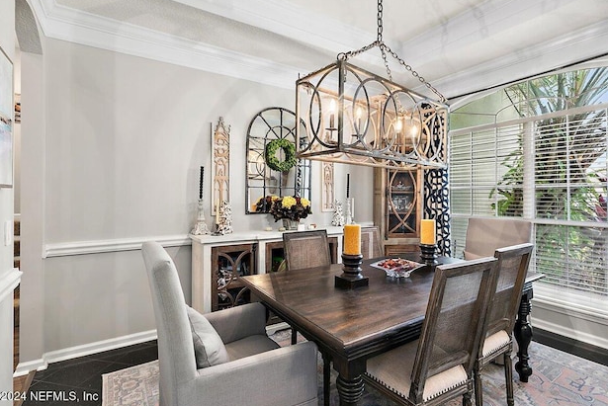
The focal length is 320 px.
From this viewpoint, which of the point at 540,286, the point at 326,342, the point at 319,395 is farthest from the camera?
the point at 540,286

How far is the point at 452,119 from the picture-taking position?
425 centimetres

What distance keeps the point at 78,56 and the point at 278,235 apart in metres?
2.31

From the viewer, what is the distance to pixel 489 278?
1.56 metres

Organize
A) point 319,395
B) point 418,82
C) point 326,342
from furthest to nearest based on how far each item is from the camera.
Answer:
point 418,82
point 319,395
point 326,342

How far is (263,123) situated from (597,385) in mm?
3597

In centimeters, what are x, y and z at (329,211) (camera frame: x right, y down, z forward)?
(33, 11, 410)

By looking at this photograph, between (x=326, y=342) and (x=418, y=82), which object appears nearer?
(x=326, y=342)

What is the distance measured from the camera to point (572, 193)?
3.11 m

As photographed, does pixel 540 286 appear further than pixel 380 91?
No

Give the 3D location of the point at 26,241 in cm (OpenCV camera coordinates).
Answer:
(-209, 29, 241)

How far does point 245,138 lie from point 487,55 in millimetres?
2687

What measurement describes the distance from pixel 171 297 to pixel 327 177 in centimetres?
298

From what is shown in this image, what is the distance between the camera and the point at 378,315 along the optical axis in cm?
159

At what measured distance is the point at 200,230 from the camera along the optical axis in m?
3.09

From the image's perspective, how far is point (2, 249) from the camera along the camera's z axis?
1.50 m

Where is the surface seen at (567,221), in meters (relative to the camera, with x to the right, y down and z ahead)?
(2.60, 0.18, 3.13)

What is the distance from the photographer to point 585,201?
3.02m

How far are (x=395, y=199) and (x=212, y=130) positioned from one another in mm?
2490

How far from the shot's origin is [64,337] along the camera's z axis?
8.65ft

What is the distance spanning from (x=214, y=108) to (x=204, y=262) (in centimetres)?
157

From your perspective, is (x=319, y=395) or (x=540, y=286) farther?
(x=540, y=286)

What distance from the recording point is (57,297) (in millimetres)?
2618
